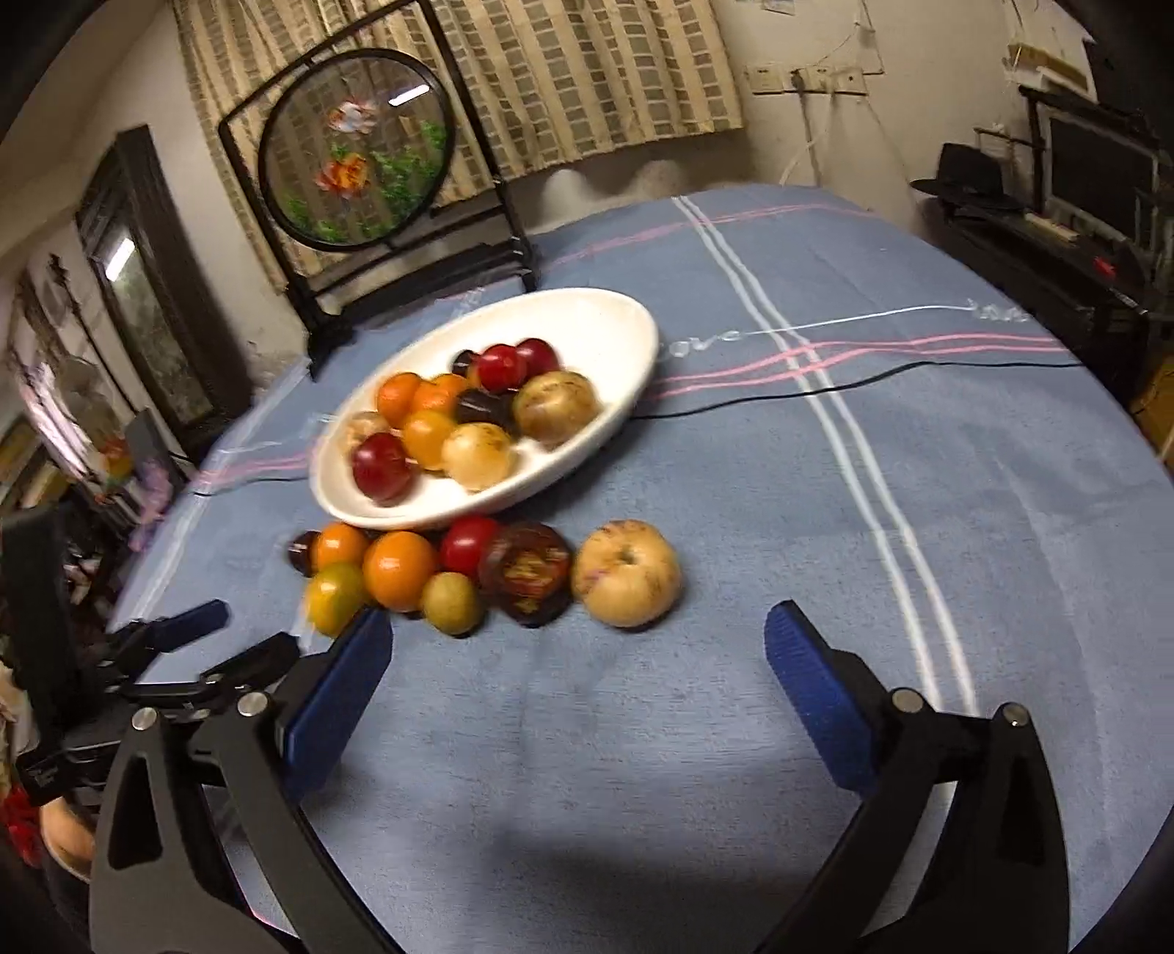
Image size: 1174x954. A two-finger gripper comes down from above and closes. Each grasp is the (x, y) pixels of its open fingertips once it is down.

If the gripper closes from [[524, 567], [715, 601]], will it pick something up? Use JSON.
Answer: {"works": false, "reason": "blocked"}

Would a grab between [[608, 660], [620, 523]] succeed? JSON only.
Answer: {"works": true}

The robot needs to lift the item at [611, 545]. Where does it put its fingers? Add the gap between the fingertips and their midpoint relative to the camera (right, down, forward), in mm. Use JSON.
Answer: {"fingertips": [[558, 616], [701, 556]], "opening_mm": 61, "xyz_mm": [19, 42, 171]}

